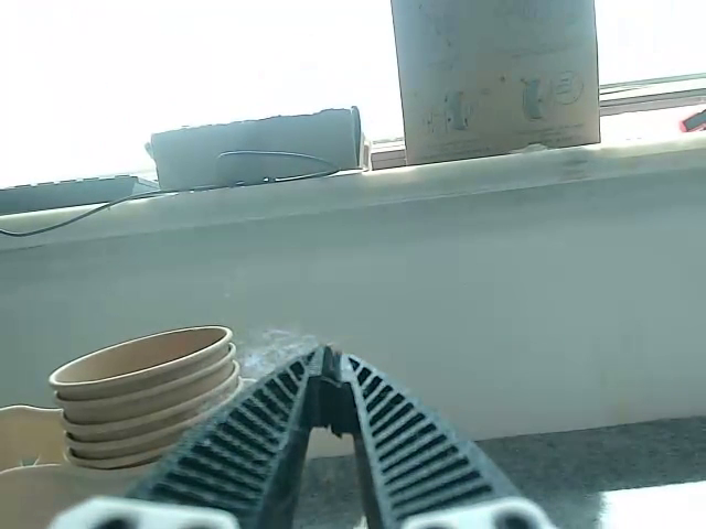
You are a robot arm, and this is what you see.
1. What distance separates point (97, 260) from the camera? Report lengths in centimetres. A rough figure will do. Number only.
48
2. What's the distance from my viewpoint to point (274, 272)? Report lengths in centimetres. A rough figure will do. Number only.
48
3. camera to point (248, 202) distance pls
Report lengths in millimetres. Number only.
451
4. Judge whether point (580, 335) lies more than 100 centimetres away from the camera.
no
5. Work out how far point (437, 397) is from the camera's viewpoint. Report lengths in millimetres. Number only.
485
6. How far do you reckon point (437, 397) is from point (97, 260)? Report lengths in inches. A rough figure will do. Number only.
14
